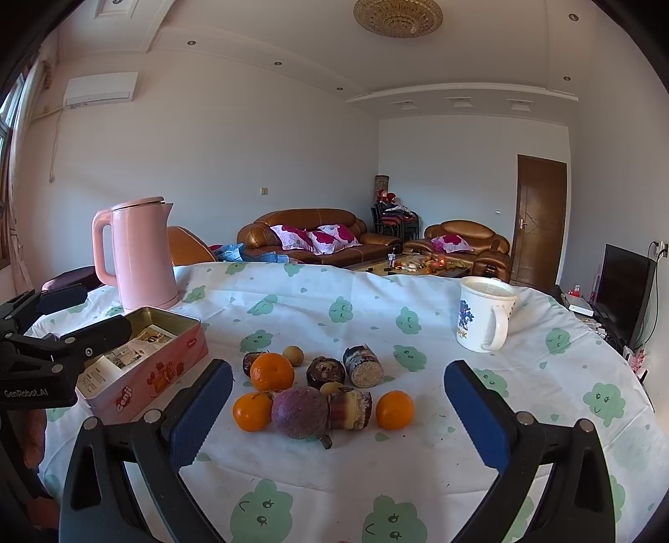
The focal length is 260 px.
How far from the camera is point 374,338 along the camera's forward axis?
38.1 cm

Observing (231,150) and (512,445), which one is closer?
(512,445)

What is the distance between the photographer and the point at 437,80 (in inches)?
98.75

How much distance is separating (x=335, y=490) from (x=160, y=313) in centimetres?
35.2

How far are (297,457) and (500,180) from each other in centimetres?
440.3

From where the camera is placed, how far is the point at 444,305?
17.24 inches

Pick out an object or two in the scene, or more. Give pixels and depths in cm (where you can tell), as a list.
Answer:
- white mug (482,313): 31.7 cm
- purple fruit (299,412): 18.8 cm
- small brown fruit (293,355)

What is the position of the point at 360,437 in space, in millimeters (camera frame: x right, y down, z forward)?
(21, 135, 203)

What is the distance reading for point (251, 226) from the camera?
264.7cm

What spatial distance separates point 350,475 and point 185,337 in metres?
0.24

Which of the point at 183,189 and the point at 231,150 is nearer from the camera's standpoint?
the point at 183,189

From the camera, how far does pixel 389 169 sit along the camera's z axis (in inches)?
171.69

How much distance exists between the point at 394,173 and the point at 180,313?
183.07 inches

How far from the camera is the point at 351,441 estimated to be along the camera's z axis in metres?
0.20

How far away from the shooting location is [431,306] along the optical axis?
44.0cm

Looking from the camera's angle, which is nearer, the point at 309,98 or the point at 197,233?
the point at 197,233

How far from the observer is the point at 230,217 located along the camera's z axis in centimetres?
262.1

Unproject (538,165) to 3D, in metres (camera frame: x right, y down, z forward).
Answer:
(3.128, -1.906, 2.740)
